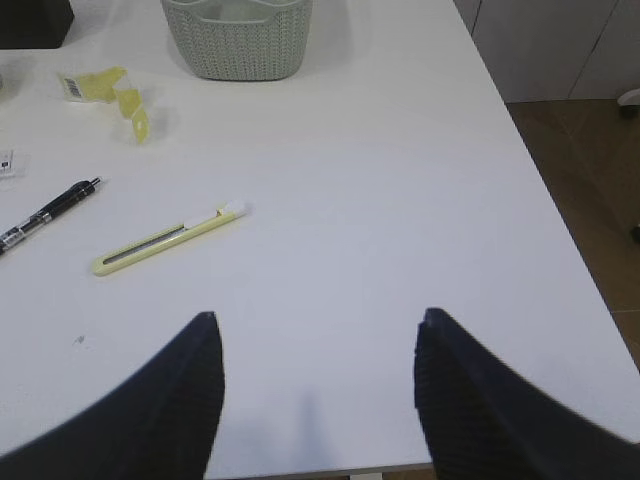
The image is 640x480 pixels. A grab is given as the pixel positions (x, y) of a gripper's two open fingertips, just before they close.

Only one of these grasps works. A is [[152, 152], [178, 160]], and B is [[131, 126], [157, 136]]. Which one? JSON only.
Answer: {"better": "B", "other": "misses"}

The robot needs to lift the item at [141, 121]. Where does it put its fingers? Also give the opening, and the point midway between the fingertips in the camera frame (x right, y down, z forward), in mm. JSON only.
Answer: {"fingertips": [[117, 131], [168, 133]], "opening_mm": 48, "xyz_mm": [-171, -84, 472]}

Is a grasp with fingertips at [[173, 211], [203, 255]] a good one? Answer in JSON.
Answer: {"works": true}

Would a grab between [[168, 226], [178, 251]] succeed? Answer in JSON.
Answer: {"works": true}

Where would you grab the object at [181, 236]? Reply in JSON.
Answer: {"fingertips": [[165, 222], [181, 254]]}

